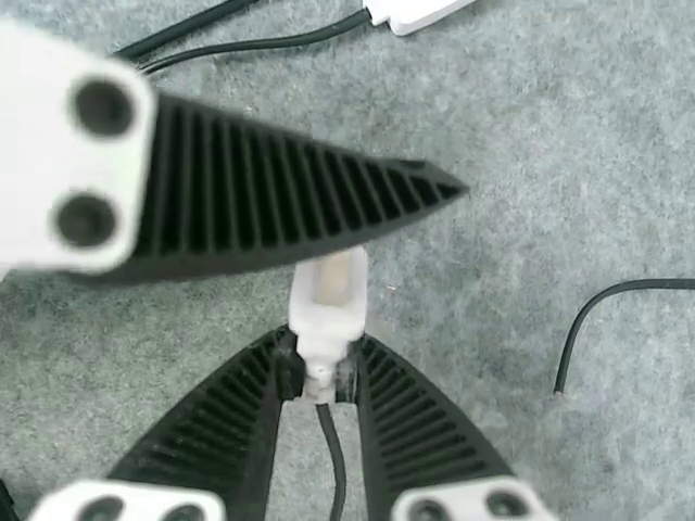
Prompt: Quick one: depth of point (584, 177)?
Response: 23.4 cm

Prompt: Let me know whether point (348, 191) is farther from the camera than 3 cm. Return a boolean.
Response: true

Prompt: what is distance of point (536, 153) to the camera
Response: 22.9 cm

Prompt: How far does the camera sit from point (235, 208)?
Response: 7.0 cm

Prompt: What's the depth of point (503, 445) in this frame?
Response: 23.4 cm

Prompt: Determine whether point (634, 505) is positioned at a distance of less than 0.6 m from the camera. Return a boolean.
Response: true

